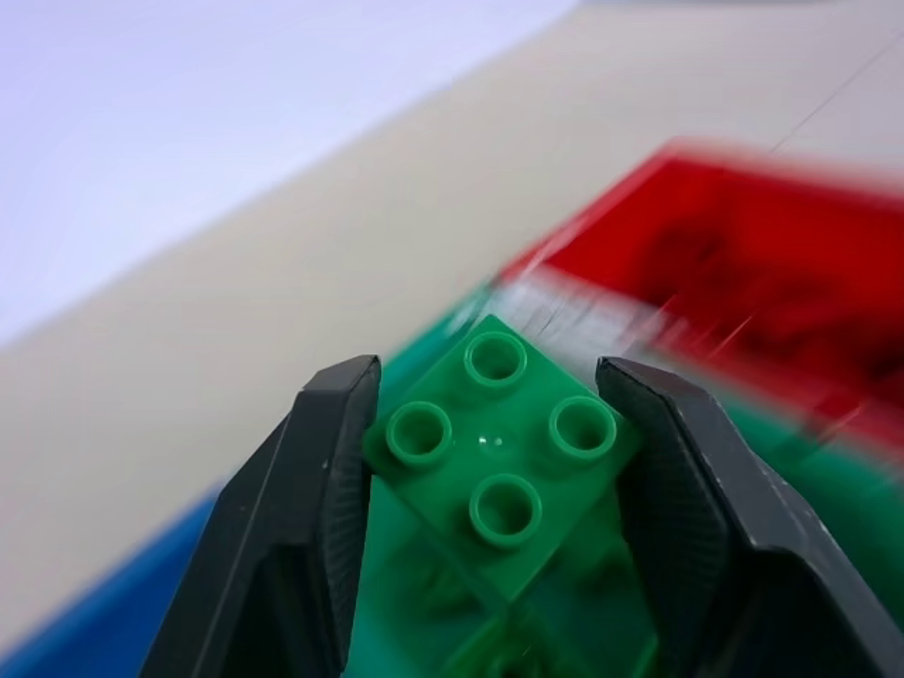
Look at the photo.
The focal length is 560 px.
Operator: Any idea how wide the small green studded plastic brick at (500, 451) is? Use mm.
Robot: It measures about 32 mm.
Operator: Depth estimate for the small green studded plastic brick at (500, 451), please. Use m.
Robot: Roughly 0.082 m.
